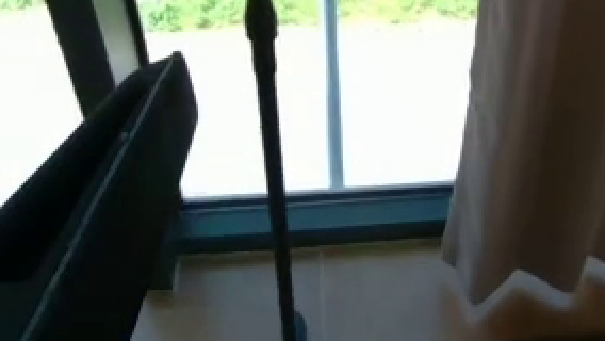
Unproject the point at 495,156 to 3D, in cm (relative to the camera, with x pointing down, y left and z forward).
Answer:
(-2.4, -33.0, 116.5)

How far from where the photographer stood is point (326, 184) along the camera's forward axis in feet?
5.12

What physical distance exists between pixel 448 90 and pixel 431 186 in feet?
0.87

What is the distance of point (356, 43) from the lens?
129.8 cm

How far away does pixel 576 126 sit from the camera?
1.13 metres

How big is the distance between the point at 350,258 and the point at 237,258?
0.23 m

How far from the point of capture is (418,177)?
154.3 centimetres

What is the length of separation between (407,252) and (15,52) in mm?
846

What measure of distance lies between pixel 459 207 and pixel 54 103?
80.2 cm

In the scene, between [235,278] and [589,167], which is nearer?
[589,167]

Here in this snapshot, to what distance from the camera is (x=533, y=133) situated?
1.11 meters

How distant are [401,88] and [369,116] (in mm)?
94

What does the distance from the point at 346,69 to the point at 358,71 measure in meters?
0.03

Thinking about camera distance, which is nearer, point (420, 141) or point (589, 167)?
point (589, 167)

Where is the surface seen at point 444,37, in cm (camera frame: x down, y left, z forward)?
(-25.2, -26.7, 128.1)

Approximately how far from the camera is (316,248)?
151.9 cm

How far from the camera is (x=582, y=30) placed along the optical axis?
1.00m

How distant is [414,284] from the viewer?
143.5 centimetres

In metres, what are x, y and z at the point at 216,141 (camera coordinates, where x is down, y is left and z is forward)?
(-0.063, 0.173, 1.486)

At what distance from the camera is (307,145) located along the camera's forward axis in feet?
4.86
